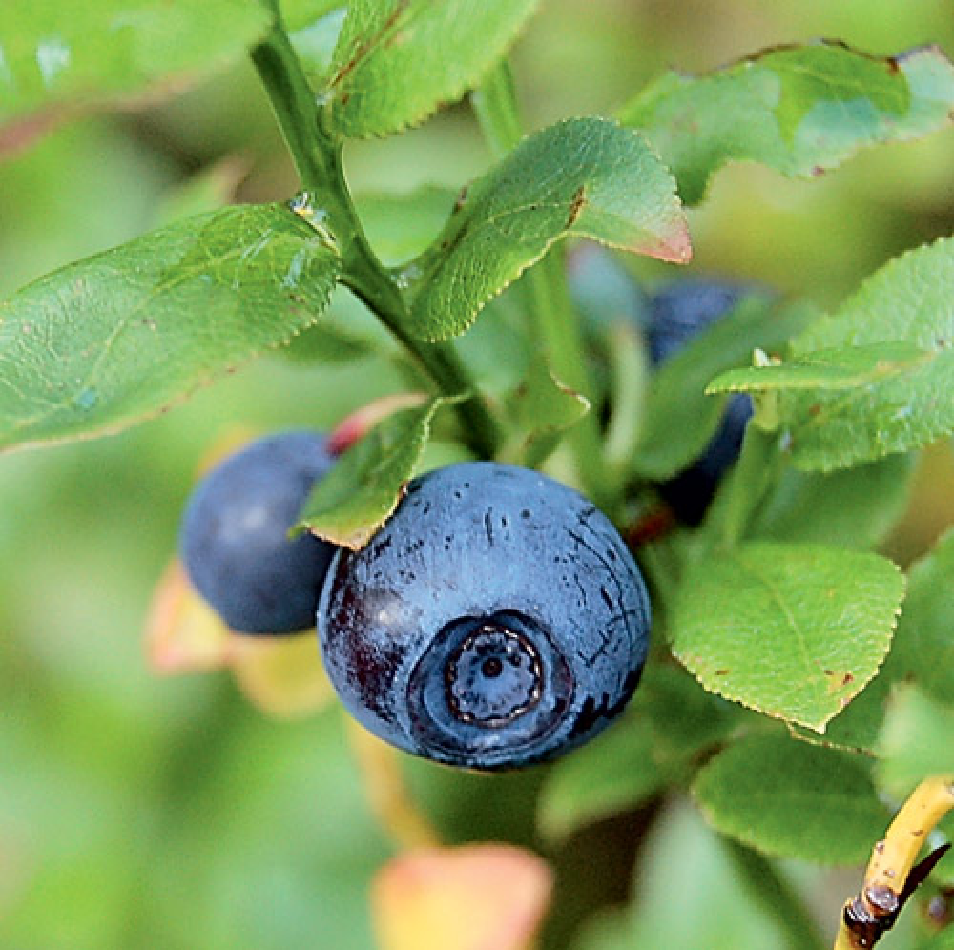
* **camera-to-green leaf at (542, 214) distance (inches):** 2.1
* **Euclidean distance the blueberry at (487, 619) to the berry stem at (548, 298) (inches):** 0.5
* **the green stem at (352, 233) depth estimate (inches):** 2.2
